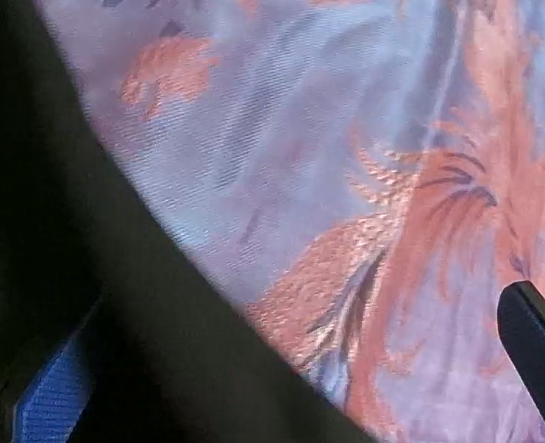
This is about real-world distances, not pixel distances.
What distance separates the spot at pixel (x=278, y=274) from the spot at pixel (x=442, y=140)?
Around 4.3 inches, point to point.

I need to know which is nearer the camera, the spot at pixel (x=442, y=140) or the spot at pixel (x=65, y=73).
the spot at pixel (x=65, y=73)

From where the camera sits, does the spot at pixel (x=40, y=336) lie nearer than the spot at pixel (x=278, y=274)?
Yes

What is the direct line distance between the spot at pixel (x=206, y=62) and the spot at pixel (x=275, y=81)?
Approximately 1.1 inches.

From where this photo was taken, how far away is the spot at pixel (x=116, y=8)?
Somewhere near 4.7 inches.

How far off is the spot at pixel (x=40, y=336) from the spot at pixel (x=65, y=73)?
I get 2.9 inches.

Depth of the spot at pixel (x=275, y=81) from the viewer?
Depth: 6.0 inches.

